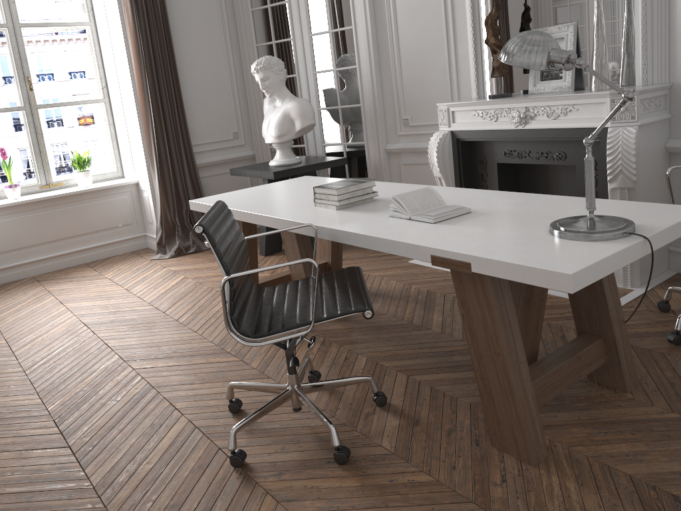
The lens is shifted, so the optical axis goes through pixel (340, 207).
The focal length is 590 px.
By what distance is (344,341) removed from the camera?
3.15m

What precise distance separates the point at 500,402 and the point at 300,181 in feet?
7.41

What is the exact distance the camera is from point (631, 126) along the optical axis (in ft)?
10.7

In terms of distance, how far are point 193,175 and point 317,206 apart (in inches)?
116

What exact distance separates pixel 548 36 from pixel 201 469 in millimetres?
1988

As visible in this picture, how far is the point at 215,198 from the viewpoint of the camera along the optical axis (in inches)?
144

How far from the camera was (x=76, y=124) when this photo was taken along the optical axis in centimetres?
832

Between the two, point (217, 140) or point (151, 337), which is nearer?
point (151, 337)

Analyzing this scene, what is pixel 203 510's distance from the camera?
196 centimetres

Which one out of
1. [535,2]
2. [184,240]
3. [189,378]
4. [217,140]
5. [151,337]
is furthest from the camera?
[217,140]

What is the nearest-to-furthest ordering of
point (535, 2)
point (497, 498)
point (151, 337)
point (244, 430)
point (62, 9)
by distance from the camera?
1. point (497, 498)
2. point (244, 430)
3. point (151, 337)
4. point (535, 2)
5. point (62, 9)

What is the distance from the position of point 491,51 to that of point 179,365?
2.87 meters

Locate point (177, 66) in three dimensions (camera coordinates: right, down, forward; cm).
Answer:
(-154, -134, 558)

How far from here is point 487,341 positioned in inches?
80.0

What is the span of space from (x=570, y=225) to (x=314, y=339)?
3.23 ft

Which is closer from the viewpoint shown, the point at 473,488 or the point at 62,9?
the point at 473,488

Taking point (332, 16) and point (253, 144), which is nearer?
point (332, 16)

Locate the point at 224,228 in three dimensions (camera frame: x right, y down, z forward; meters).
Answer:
(-0.44, 0.08, 2.24)

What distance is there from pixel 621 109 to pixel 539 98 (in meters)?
0.51

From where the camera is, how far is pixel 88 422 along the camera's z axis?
262 cm

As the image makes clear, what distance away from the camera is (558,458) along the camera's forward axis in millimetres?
2014

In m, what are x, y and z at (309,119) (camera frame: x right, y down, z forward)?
(-0.25, -0.72, 4.83)

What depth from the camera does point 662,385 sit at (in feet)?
7.83
